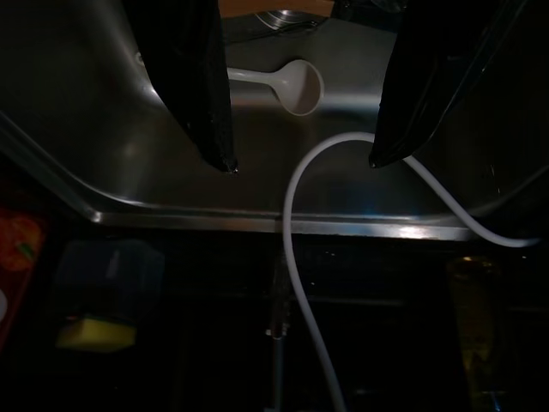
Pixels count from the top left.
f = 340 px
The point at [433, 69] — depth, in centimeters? 7.0
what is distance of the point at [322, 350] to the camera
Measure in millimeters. 374
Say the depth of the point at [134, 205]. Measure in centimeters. 45.1
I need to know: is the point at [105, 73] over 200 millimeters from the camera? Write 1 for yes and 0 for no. 1
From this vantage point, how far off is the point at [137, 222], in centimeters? 46.9
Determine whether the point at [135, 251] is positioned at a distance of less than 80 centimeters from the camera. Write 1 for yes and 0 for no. 1
